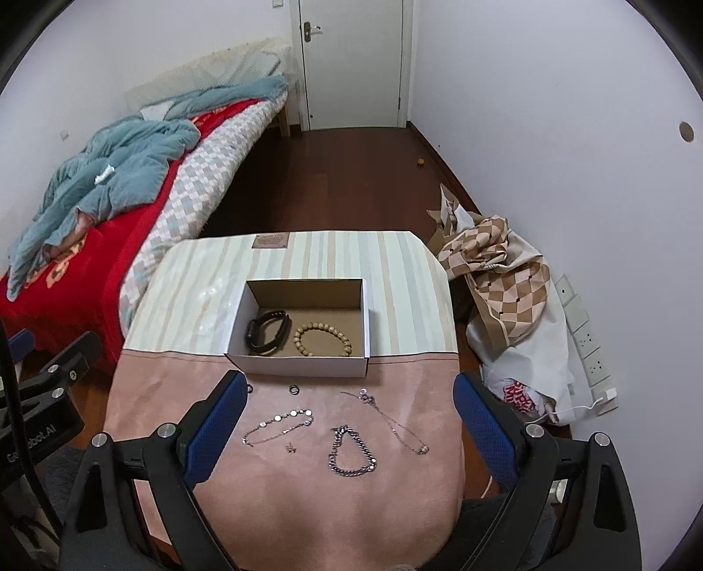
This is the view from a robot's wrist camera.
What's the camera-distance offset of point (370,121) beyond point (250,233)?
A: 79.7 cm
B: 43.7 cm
A: 79.7 cm

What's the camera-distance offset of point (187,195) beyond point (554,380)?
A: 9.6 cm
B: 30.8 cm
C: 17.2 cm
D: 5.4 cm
A: 9.6 cm

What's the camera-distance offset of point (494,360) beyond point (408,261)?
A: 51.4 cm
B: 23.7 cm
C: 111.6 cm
B: 23.7 cm

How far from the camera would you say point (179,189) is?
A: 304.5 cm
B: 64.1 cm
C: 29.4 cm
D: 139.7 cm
B: 64.1 cm

